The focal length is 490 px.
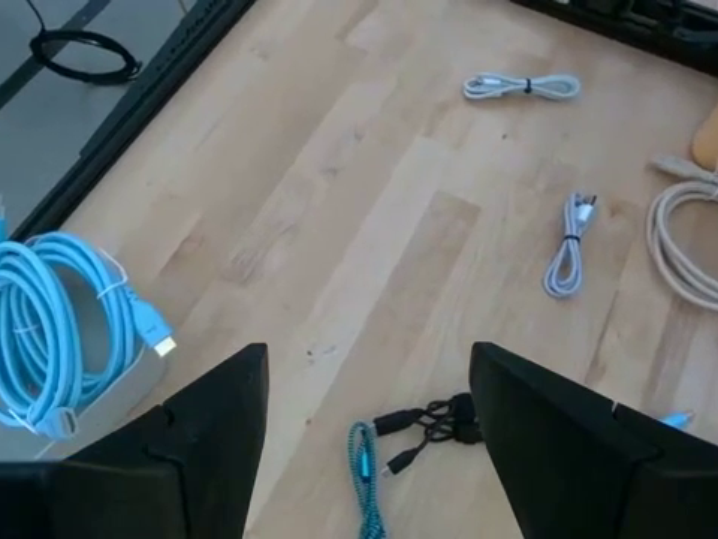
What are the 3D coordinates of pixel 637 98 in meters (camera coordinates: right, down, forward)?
(0.304, -0.188, 0.553)

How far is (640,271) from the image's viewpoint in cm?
47.0

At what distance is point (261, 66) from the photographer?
21.17 inches

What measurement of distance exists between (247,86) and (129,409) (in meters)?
0.354

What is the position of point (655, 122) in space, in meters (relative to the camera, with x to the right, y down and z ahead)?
(0.316, -0.158, 0.541)

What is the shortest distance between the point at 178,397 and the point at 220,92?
510 millimetres

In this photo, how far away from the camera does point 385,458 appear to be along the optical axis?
38.8cm

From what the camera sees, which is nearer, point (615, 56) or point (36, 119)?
point (615, 56)

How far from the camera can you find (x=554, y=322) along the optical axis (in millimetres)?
445

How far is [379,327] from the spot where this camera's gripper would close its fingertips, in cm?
32.3

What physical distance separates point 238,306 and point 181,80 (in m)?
0.271

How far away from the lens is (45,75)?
5.208ft

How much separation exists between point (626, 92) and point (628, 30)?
0.079 metres

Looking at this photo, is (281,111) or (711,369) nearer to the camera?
(711,369)

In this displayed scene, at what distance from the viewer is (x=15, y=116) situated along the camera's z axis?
151.4 centimetres

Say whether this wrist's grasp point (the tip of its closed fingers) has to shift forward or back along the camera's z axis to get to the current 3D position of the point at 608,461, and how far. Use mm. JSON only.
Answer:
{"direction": "back", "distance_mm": 45}

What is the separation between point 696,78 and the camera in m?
0.568

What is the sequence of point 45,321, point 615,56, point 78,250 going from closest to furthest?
point 45,321, point 78,250, point 615,56

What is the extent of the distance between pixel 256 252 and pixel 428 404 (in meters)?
0.205

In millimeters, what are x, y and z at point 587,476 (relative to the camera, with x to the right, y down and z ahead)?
(32, 29, 69)

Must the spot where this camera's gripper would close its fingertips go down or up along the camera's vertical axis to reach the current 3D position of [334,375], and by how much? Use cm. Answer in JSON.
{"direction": "down", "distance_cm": 7.0}

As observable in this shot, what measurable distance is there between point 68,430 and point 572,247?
42.6 cm

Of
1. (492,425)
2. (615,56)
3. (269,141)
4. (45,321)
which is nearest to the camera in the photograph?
(492,425)

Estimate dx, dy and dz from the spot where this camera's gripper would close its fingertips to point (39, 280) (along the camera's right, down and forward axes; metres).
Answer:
(-0.212, -0.013, 0.191)

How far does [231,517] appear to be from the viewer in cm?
7.8

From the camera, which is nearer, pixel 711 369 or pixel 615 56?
pixel 711 369

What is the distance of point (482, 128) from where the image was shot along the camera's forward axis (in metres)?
0.523
